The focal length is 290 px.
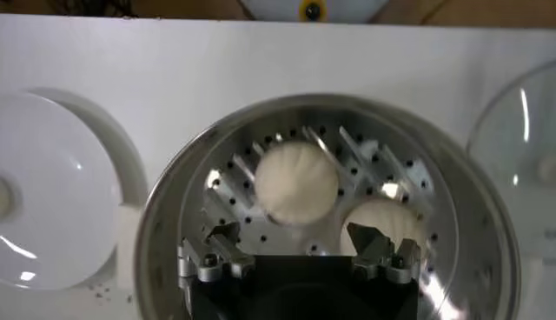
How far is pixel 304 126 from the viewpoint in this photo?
0.270m

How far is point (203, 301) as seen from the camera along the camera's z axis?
132 millimetres

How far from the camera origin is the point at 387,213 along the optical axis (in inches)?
9.89

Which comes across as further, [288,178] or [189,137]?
[189,137]

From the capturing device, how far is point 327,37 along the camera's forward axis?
0.394 metres

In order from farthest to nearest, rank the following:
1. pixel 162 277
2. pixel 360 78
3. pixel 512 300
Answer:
1. pixel 360 78
2. pixel 162 277
3. pixel 512 300

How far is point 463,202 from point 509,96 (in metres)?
0.241

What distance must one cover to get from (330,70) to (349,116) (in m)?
0.161

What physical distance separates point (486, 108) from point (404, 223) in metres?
0.266

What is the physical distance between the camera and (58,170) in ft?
1.470

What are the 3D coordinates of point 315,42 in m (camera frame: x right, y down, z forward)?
(0.048, -0.166, 0.396)

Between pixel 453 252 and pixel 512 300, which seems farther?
pixel 453 252

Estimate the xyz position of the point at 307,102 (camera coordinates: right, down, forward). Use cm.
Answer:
(1.8, -4.2, 20.2)

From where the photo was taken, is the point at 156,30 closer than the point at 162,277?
No

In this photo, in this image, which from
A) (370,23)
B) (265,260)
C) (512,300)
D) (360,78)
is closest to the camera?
(265,260)

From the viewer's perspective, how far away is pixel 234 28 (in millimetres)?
401

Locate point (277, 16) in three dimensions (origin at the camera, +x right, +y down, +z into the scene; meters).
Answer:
(-0.012, -0.454, 0.893)

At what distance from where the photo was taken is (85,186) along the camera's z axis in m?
0.447

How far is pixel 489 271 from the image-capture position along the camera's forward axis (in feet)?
0.747

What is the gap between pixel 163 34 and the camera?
0.410 m

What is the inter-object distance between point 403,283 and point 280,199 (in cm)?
11.5

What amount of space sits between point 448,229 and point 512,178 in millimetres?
219

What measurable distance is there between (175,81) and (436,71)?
14.71 inches
